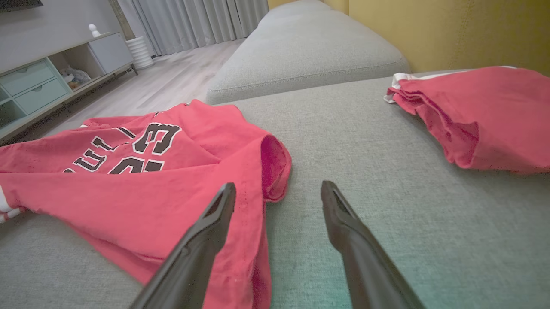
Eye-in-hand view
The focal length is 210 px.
- range to the spot at pixel (435, 27) (centimeters): 45.1
- the spot at pixel (200, 18) depth from viewpoint (centimeters): 307.6
- estimated 3D distance, the garment at (128, 193) to the spot at pixel (443, 159) (centimeters): 27.5
